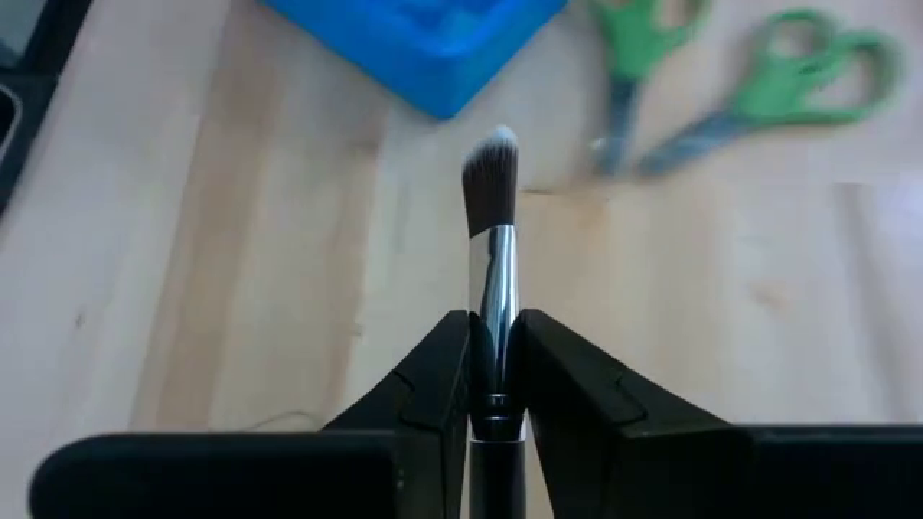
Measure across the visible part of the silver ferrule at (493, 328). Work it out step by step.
Actual size ≈ 4.4 cm
Edge pixels: (491, 228), (497, 439)
Size in pixels = sqrt((497 - 491)^2 + (439 - 228)^2) = 211 px
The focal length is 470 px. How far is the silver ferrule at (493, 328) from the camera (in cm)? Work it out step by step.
Depth = focal length * actual size / size in pixels = 470 * 4.4 / 211 = 9.8 cm
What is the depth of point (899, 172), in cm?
18.1
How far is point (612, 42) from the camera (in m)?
0.195
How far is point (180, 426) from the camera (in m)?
0.151
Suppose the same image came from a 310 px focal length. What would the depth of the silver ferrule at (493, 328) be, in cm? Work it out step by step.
Depth = focal length * actual size / size in pixels = 310 * 4.4 / 211 = 6.5 cm
